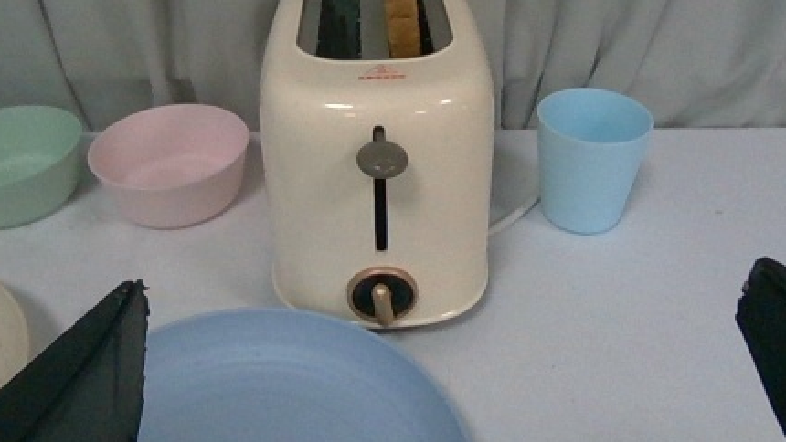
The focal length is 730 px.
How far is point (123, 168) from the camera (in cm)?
56.9
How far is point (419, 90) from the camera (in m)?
0.37
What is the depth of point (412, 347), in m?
0.43
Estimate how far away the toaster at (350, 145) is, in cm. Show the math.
True size ≈ 12.4 cm
Endpoints: (262, 145), (492, 145)
Size in pixels = 492 - 262 = 230 px
Depth = focal length · true size / size in pixels = 730 · 12.4 / 230 = 39.4 cm
